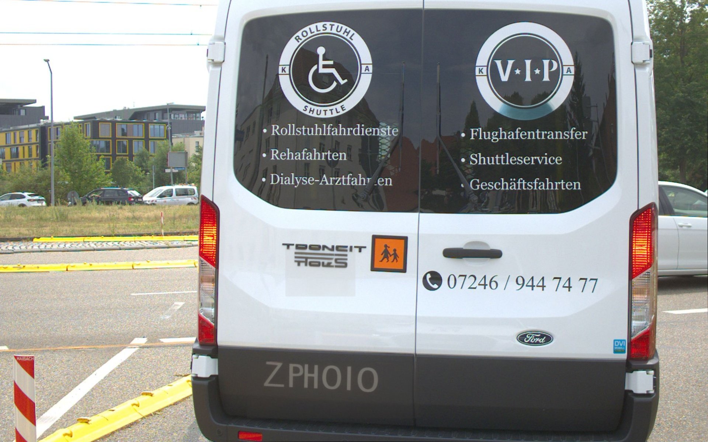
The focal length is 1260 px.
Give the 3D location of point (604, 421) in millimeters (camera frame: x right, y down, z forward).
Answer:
(999, 803, 4985)

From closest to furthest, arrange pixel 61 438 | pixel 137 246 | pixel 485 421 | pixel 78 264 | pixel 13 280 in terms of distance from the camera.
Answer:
pixel 485 421
pixel 61 438
pixel 13 280
pixel 78 264
pixel 137 246

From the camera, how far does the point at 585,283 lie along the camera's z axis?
500cm

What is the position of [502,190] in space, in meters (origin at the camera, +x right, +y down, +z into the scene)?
(0.61, -0.10, 5.15)

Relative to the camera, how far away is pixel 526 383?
500cm

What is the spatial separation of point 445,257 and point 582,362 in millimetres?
677

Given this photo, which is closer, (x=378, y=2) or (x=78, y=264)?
(x=378, y=2)

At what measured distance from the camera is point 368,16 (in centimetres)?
519

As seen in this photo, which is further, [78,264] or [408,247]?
[78,264]

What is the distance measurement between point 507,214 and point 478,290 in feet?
1.07

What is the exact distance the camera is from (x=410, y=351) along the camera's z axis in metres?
5.02

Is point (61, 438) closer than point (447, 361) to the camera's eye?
No

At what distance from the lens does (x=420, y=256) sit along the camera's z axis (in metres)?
5.03

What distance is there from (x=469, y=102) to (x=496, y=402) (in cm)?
119

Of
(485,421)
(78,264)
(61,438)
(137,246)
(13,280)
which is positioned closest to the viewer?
(485,421)

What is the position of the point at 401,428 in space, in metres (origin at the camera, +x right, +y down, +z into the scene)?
(0.20, 0.84, 5.03)

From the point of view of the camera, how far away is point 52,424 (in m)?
6.78

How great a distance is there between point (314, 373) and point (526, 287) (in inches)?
36.4

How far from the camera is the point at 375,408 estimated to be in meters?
5.20

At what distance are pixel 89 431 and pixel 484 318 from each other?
3.08m

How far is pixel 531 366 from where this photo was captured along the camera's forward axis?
504 cm

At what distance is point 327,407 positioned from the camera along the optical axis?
5.21 metres

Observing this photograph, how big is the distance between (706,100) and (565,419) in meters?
63.3
